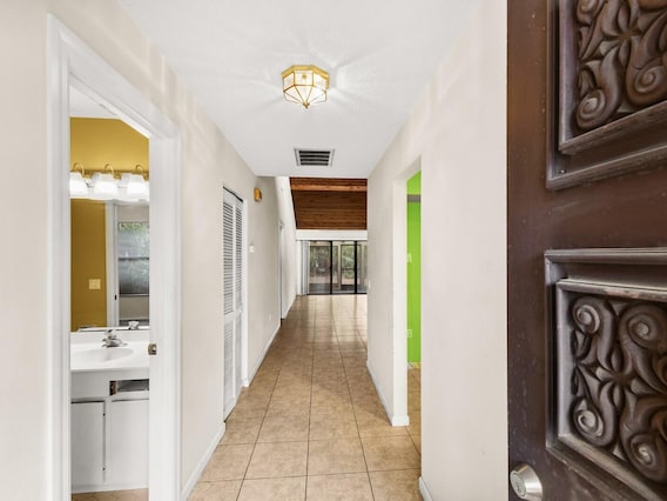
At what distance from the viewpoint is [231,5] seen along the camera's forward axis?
4.07 ft

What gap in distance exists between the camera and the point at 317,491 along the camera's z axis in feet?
6.37

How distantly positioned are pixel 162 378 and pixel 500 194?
1865 mm

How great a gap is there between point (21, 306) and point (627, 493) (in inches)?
52.7

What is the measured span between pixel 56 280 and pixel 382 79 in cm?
169

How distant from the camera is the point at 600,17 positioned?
46 centimetres

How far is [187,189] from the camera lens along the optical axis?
195 centimetres

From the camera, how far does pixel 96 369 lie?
1914 millimetres

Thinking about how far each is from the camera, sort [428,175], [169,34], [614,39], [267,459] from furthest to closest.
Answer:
[267,459] > [428,175] > [169,34] > [614,39]

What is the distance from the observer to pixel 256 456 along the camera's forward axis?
2277mm

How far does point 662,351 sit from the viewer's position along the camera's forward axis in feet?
1.28

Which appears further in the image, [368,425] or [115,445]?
[368,425]

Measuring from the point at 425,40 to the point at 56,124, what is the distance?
1.43 metres

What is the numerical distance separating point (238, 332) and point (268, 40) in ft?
9.28

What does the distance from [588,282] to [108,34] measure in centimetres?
171

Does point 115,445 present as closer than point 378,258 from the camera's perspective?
Yes

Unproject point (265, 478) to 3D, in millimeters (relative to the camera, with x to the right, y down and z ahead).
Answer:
(-433, 1477, 2067)

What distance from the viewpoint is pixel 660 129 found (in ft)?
1.24

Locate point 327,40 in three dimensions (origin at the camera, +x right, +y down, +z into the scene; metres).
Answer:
(-0.03, -0.95, 1.43)

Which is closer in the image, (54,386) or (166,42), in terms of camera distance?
(54,386)

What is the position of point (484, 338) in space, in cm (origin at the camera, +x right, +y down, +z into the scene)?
(58, 33, 117)

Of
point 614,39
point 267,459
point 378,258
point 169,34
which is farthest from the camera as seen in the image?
point 378,258

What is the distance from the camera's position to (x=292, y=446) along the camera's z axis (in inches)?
94.0
